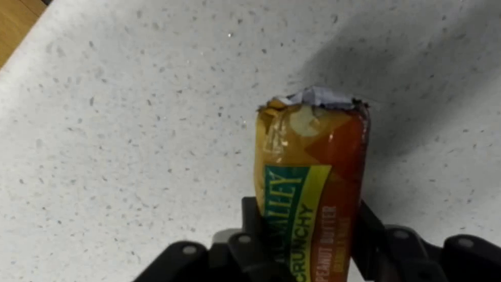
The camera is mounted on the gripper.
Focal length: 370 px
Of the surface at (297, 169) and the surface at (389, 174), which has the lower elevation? The surface at (389, 174).
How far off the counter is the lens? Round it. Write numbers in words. Nineteen centimetres.
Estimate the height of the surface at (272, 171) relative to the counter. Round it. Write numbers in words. Seven centimetres.
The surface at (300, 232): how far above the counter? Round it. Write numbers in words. Seven centimetres.
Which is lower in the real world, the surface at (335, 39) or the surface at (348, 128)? The surface at (335, 39).
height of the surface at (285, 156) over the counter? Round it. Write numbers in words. Seven centimetres.
